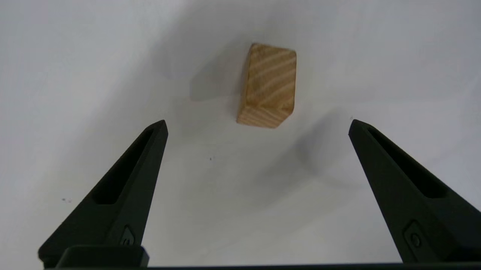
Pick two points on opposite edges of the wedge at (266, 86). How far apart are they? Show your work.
Physical size ≈ 2.7 cm
Edge pixels: (243, 83), (295, 90)
Apparent size = √((295 − 243)² + (90 − 83)²) = 52 px
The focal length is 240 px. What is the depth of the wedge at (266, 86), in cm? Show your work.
Distance from the camera = focal length × physical size / apparent size = 240 × 2.7 / 52 = 12.5 cm
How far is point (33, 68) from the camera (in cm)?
13.2
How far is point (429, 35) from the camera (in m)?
0.128
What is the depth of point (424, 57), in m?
0.134
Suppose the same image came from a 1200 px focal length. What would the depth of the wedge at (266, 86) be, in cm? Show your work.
Distance from the camera = focal length × physical size / apparent size = 1200 × 2.7 / 52 = 62.3 cm
